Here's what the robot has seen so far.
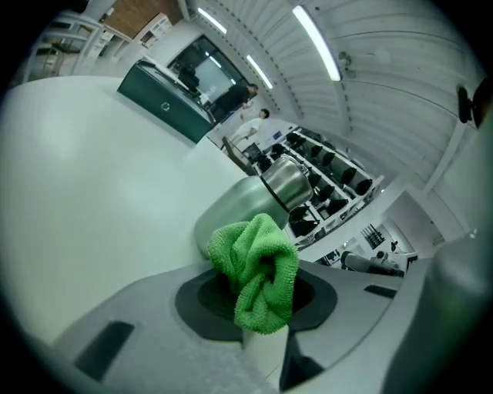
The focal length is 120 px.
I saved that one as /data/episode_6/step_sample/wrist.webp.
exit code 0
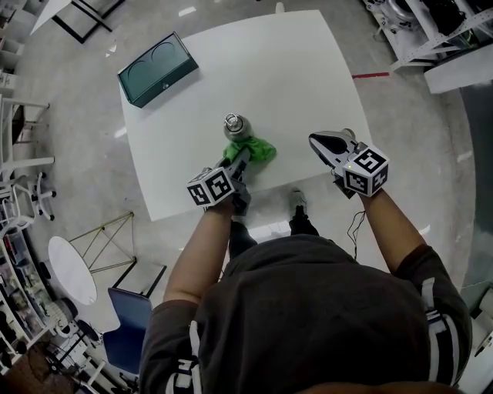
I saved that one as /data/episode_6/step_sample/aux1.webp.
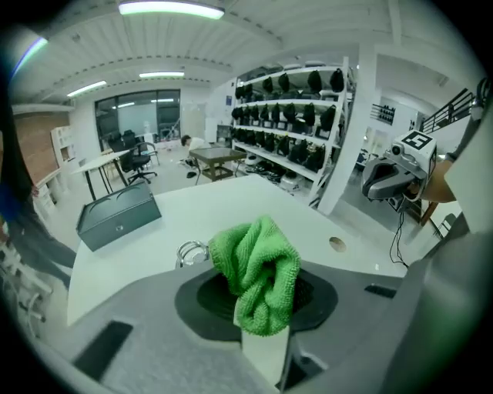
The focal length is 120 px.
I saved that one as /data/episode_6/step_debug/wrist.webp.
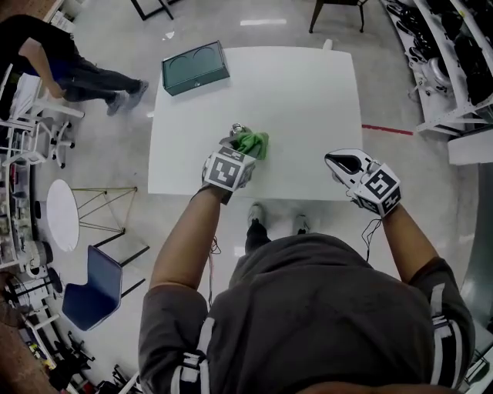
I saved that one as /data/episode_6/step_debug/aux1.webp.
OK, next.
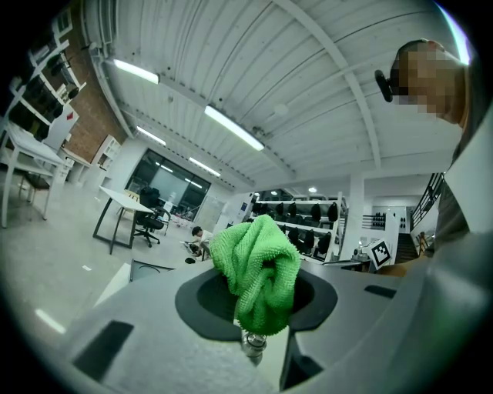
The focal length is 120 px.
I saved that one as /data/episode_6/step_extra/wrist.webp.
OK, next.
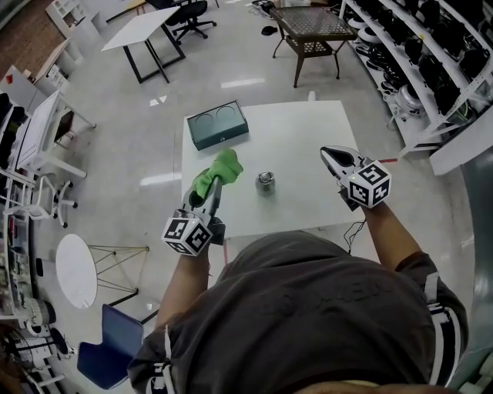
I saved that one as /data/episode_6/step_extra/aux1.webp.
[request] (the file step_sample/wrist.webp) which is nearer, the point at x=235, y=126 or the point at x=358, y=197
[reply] The point at x=358, y=197
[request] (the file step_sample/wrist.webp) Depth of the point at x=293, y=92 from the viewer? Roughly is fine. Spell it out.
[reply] Two hundred sixty-four centimetres
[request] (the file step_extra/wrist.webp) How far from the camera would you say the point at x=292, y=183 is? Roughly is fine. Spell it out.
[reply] Two hundred ninety-seven centimetres
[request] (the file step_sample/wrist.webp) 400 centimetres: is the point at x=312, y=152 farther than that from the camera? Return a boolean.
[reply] False
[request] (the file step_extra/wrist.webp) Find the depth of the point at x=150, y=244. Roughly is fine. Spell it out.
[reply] One hundred seventy-eight centimetres
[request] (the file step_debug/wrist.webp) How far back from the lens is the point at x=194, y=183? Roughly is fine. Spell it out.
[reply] Two hundred two centimetres
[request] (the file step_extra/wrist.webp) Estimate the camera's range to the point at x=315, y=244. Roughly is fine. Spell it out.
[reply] One hundred fifty-six centimetres
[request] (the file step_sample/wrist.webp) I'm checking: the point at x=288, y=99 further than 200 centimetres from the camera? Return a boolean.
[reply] True
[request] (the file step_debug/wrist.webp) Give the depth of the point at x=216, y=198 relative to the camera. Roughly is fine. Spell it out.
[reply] Forty-two centimetres
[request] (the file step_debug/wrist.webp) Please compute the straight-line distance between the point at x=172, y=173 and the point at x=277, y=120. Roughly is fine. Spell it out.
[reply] Two hundred thirty-six centimetres
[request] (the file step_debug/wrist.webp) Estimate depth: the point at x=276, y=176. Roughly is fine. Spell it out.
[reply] One hundred ninety-eight centimetres
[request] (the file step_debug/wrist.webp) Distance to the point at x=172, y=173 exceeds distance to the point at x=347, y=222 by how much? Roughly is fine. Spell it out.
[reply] Seventy-seven centimetres
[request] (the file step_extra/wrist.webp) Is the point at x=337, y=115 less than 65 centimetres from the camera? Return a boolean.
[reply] False
